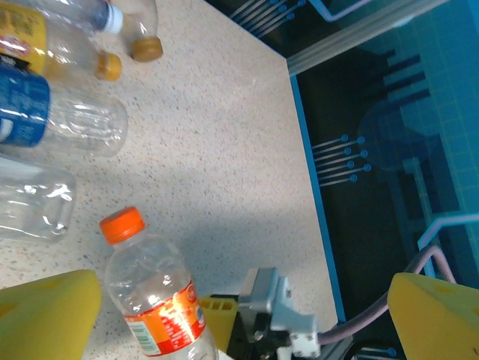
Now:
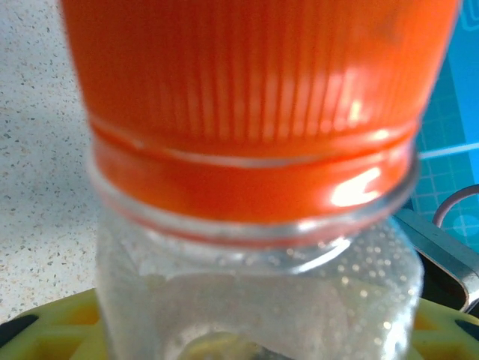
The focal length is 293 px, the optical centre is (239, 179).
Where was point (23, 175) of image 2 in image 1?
[155, 203]
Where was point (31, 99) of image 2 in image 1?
[164, 153]
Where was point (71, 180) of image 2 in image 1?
[181, 209]
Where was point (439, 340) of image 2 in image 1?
on the gripper
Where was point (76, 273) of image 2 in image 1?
hidden
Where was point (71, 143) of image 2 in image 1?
[183, 183]
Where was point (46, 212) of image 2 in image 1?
[165, 229]
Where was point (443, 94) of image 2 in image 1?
out of view
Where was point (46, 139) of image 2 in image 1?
[170, 179]
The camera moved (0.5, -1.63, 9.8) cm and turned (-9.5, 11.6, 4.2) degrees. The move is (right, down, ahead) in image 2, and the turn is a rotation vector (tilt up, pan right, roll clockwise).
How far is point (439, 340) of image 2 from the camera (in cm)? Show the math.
Same point in image 1: it moves with the camera, so can't triangulate
Estimated depth ≈ 5.6 cm
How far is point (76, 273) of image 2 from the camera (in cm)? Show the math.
Same point in image 1: hidden, so can't triangulate
Estimated depth ≈ 26.7 cm
